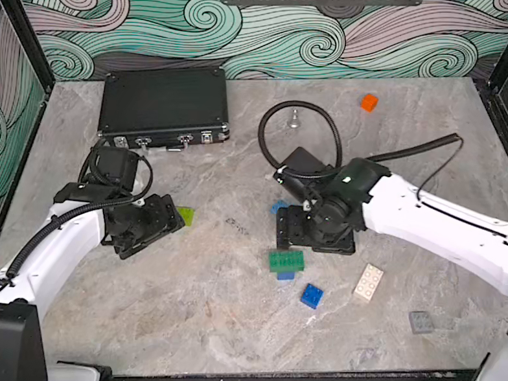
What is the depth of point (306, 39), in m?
1.188
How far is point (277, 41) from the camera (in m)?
1.195
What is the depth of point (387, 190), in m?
0.571
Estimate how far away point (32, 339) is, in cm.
42.8
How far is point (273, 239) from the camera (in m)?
0.956
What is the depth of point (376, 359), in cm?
81.3
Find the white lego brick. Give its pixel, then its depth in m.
(370, 277), 0.884 m
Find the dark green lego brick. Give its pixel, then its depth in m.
(279, 262), 0.866 m
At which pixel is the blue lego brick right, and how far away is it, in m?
(311, 295), 0.861 m
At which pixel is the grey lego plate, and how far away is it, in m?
(421, 321), 0.831 m
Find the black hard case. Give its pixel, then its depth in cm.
(196, 109), 110.5 cm
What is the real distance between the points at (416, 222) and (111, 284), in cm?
61.3
